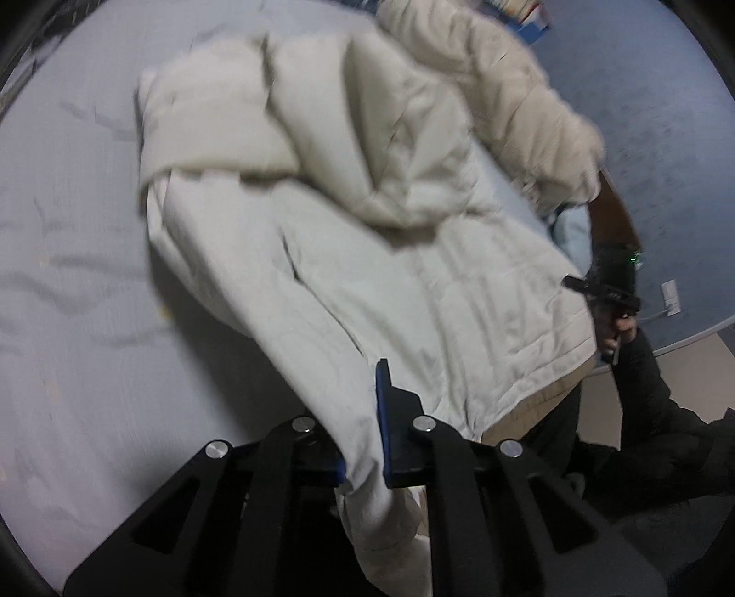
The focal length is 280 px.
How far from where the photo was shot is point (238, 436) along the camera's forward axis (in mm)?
176

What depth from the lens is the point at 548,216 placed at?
0.848 m

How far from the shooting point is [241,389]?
0.191 metres

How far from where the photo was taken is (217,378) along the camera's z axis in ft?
0.601

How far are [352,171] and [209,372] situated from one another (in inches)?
7.72

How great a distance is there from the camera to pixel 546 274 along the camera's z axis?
408mm

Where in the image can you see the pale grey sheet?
(78,276)

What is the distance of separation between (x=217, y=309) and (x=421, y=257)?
0.678 feet

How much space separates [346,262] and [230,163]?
12.3 cm

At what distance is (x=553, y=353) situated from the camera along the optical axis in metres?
0.351

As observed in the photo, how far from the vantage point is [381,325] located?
0.207 meters

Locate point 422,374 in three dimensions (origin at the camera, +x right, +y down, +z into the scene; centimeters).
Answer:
(4.6, 5.9, 22.1)

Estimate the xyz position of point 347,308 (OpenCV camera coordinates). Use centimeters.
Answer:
(-1.3, 0.5, 19.6)

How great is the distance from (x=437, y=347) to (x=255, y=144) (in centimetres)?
23.6

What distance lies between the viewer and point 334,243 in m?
0.218

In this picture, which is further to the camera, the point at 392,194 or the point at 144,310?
the point at 392,194

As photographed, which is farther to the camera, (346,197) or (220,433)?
(346,197)

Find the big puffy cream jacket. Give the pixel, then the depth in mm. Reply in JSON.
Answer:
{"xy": [368, 221], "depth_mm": 244}

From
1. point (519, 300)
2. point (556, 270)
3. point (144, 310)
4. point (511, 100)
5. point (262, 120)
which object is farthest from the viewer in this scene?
point (511, 100)
